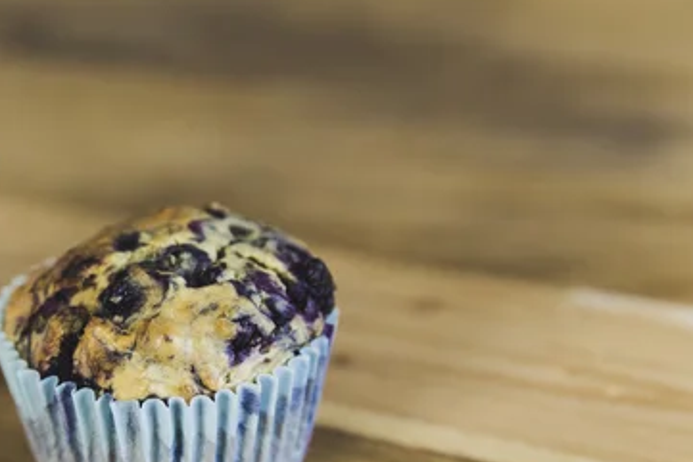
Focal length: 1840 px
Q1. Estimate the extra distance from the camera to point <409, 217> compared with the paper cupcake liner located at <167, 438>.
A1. around 16.9 cm

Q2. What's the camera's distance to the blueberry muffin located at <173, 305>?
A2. around 37.9 cm

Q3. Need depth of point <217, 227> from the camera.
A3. around 40.2 cm

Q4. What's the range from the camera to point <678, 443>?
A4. around 41.5 cm

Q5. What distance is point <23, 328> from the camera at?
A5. around 39.8 cm

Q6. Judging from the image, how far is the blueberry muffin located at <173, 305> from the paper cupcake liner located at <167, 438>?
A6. around 2.7 cm

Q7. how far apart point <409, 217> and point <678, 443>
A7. around 15.0 cm

